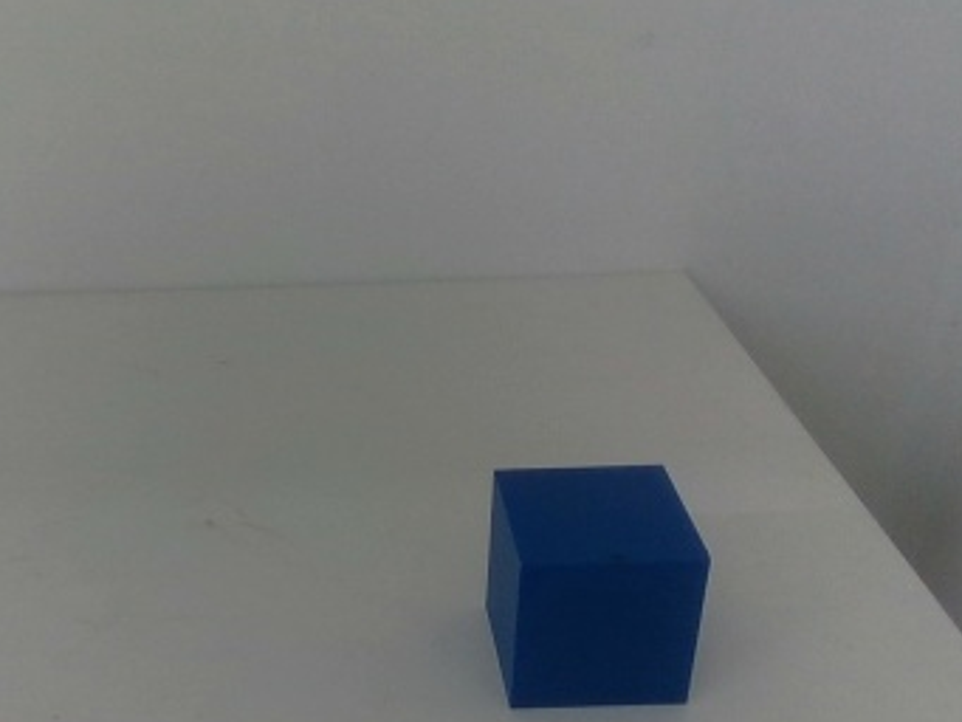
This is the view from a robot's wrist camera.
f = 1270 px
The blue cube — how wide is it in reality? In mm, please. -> It's about 62 millimeters across.
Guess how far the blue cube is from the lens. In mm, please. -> I'd say 340 millimeters.
